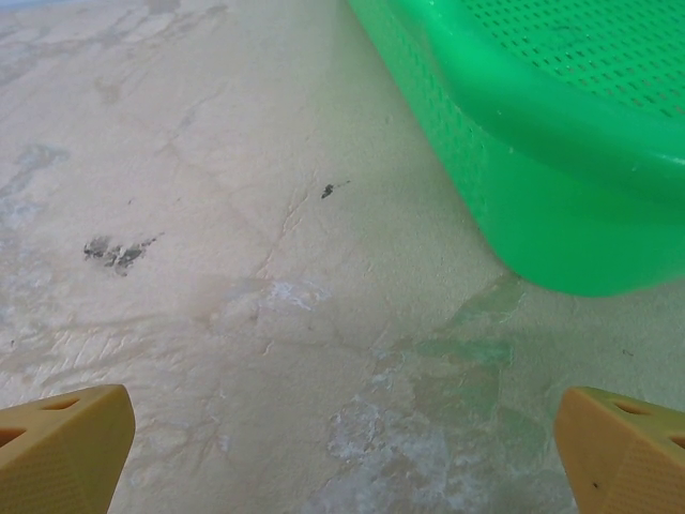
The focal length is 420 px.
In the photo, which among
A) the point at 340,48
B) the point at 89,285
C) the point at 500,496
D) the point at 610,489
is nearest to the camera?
the point at 610,489

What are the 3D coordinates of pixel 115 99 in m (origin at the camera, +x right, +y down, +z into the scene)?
(-0.138, -0.095, 0.256)

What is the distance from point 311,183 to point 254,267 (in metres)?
0.051

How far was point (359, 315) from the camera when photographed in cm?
15.8

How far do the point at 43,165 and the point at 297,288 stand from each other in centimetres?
16.7

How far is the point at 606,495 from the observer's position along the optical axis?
0.078m

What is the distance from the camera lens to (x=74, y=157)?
0.227 metres

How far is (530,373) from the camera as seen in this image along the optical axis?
14.0cm

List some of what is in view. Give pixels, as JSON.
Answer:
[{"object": "green basket", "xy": [514, 205]}]

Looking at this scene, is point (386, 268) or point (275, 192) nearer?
point (386, 268)

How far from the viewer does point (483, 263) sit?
0.166 meters

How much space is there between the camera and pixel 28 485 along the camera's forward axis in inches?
2.60

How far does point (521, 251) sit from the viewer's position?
140mm

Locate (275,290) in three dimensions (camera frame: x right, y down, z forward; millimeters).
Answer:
(-26, 14, 168)

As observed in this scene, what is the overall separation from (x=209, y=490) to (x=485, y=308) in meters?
0.111

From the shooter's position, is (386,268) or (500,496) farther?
(386,268)

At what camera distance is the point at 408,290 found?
162 mm

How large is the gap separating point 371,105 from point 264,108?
2.36 inches
